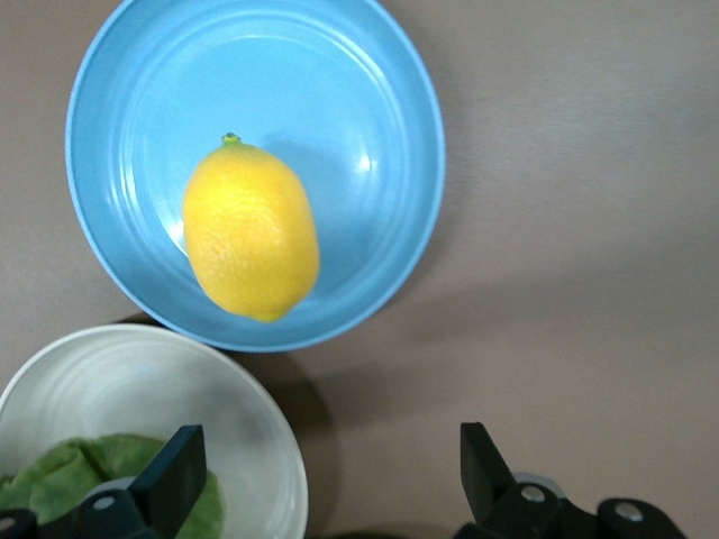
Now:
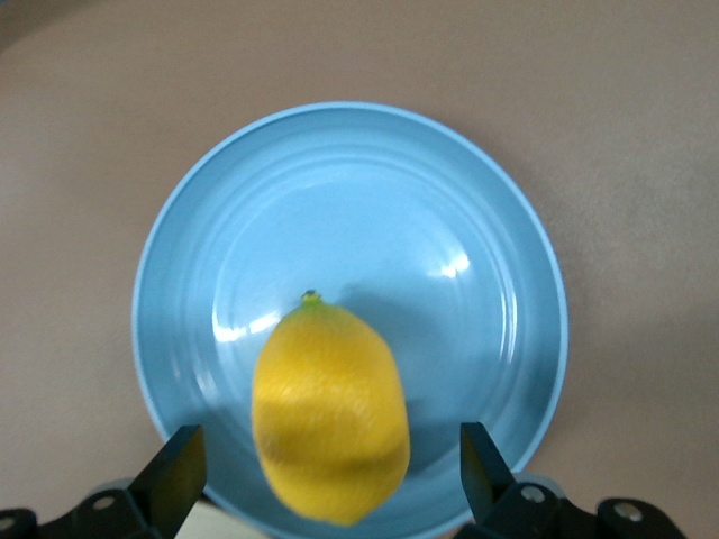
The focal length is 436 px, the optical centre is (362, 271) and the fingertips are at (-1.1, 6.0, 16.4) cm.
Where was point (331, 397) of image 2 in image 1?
[247, 206]
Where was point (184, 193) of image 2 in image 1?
[103, 47]
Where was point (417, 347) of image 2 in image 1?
[329, 188]
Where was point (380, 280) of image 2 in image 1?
[296, 130]
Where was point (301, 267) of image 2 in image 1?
[224, 119]
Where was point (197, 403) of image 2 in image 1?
[137, 247]
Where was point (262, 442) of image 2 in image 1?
[193, 252]
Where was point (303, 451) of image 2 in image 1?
[228, 256]
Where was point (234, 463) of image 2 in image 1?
[175, 296]
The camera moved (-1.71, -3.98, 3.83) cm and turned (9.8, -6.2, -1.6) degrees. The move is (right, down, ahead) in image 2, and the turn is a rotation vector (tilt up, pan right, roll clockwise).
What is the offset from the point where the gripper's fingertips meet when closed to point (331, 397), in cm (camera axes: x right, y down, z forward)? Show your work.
Same point in image 1: (247, 206)
Lens distortion: small
Without the rotation = (247, 206) rotated by (-9.8, 6.2, 1.6) degrees = (298, 279)
Disparity in y = 279 - 397 = -118 px
Pixels from centre = 279 - 271 = 8 px
Depth = (focal length * move down - pixels from centre * move ahead) / disparity = (436 * (-3.98) - 8 * 3.83) / (-118) = (-1735.28 - 30.64) / (-118) = -1765.92 / (-118) = 15.0 cm
Right of the camera = (x - centre x) * depth / focal length = (331 - 362) * 15.0 / 436 = -1.1 cm
Down from the camera = (y - centre y) * depth / focal length = (397 - 271) * 15.0 / 436 = 4.3 cm
From the fingertips = (right, down, depth) - fingertips = (-1.1, 4.3, 15.0) - (-1.1, 6.0, 16.4) = (0.0, -1.7, -1.4) cm
Is that point where the fingertips would close? maybe
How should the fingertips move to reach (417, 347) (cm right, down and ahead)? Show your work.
Same point in image 1: (329, 188)
Lens distortion: small
Without the rotation = (329, 188) rotated by (-9.8, 6.2, 1.6) degrees = (378, 263)
Disparity in y = 263 - 347 = -84 px
Pixels from centre = 263 - 271 = -8 px
Depth = (focal length * move down - pixels from centre * move ahead) / disparity = (436 * (-3.98) - (-8) * 3.83) / (-84) = (-1735.28 - (-30.64)) / (-84) = -1704.64 / (-84) = 20.3 cm
Right of the camera = (x - centre x) * depth / focal length = (417 - 362) * 20.3 / 436 = 2.6 cm
Down from the camera = (y - centre y) * depth / focal length = (347 - 271) * 20.3 / 436 = 3.5 cm
From the fingertips = (right, down, depth) - fingertips = (2.6, 3.5, 20.3) - (-1.1, 6.0, 16.4) = (3.7, -2.5, 3.9) cm
Is that point where the fingertips would close? no
